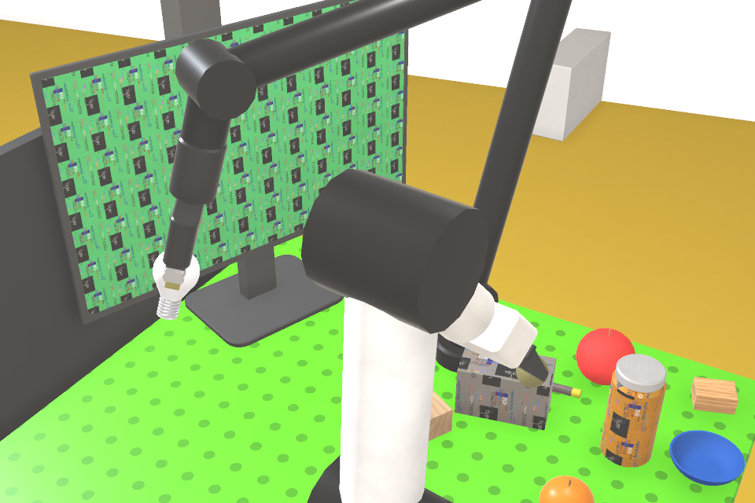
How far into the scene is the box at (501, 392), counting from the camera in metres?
about 1.3 metres
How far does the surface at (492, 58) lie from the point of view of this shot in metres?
about 4.2 metres
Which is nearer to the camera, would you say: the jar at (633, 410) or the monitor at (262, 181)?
the jar
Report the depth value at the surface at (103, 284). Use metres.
about 1.3 metres
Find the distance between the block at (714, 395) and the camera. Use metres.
about 1.3 metres
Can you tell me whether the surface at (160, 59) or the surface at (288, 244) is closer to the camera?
the surface at (160, 59)
